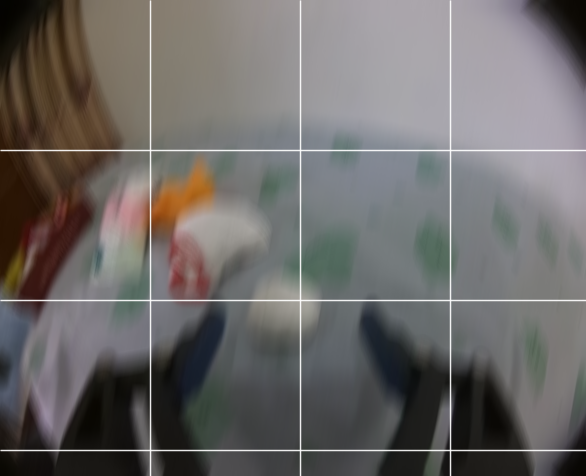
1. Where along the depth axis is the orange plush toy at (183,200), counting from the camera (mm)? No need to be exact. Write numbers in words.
one hundred ninety-five millimetres
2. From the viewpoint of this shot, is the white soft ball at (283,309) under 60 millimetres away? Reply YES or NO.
NO
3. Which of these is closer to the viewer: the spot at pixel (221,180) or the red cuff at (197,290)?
the red cuff at (197,290)
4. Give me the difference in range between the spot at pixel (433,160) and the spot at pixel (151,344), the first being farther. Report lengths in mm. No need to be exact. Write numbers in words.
one hundred nineteen millimetres
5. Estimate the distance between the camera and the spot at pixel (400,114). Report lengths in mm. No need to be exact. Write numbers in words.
two hundred seventy-one millimetres
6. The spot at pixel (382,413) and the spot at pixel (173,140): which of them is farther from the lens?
the spot at pixel (173,140)
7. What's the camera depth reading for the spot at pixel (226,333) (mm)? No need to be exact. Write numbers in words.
one hundred thirty-seven millimetres
